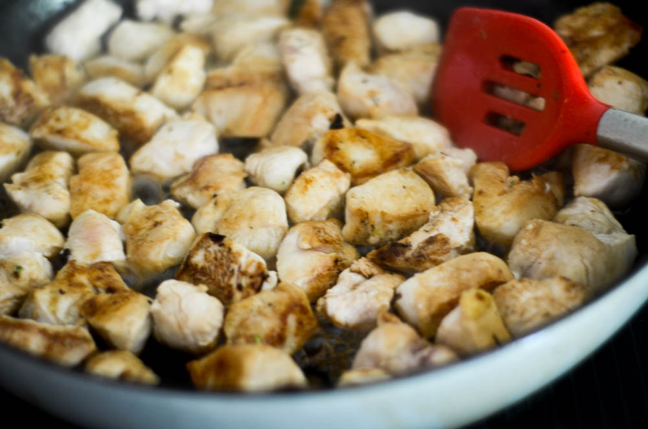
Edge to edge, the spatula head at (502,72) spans 0.07 m.
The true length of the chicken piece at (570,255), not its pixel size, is 0.04 m.
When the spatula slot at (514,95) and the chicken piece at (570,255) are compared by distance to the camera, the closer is the chicken piece.
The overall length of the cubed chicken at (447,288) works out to 0.04 m.
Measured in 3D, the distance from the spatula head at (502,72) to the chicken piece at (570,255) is 0.09 m.
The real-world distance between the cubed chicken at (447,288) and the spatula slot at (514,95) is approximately 0.11 m.
